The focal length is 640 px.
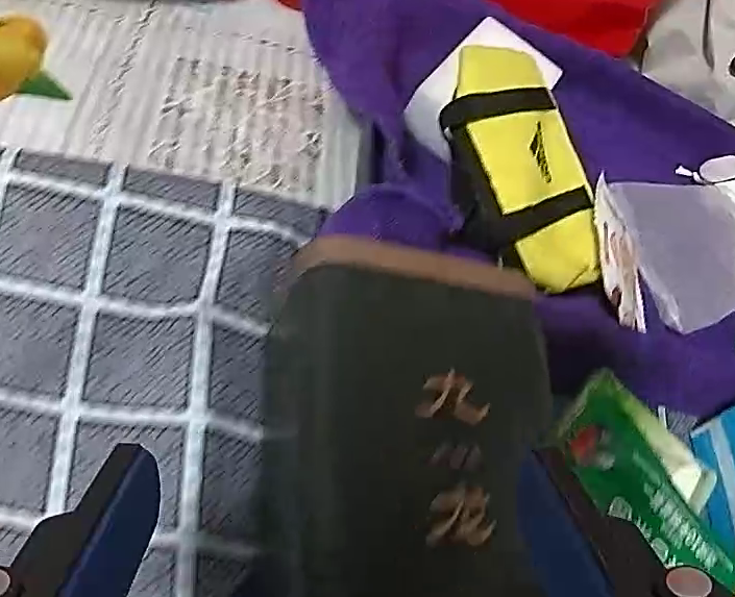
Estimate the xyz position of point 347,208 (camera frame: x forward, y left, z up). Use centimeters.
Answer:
(21.9, 0.7, 3.1)

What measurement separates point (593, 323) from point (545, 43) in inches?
7.94

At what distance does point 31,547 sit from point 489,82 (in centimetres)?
23.0

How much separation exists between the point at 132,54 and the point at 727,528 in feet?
1.185

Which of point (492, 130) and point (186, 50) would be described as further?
point (186, 50)

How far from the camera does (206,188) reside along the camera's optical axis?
236 millimetres

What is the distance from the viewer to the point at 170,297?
0.216m

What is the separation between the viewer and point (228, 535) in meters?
0.183

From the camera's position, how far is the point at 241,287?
225 mm

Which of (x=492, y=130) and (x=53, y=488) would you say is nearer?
(x=53, y=488)

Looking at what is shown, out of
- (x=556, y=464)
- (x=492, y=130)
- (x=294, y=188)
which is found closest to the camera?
(x=556, y=464)

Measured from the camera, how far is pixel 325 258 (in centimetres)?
18.2

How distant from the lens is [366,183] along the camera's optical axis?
238 millimetres

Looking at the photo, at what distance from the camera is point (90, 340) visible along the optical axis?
7.94 inches

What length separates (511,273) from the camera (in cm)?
20.3

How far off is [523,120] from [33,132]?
20.8 cm

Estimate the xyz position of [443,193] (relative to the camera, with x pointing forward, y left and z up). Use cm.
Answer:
(25.2, -3.1, 4.2)

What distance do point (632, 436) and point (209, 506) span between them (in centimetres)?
15.3

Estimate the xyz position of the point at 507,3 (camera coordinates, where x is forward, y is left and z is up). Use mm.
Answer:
(372, -91, 188)

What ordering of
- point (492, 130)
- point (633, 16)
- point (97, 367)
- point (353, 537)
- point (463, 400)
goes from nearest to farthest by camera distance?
point (353, 537)
point (463, 400)
point (97, 367)
point (492, 130)
point (633, 16)

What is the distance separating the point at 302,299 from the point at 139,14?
8.64 inches

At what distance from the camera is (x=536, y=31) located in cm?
34.8

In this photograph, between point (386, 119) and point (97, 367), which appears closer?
point (97, 367)
